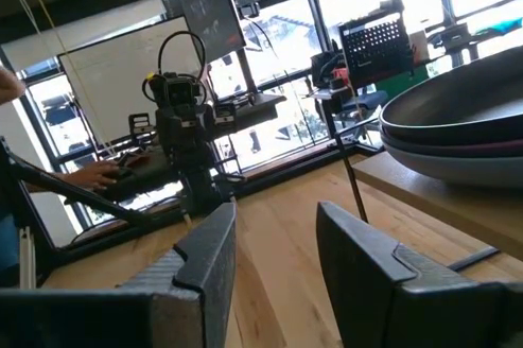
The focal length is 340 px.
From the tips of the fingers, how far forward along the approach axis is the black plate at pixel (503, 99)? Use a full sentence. The fingertips would draw even with the black plate at pixel (503, 99) after a forward move of 189 mm.
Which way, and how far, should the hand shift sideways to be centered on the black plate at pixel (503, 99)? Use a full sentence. Lining my fingers up with the black plate at pixel (503, 99) takes a sideways move of 206 mm to the right.
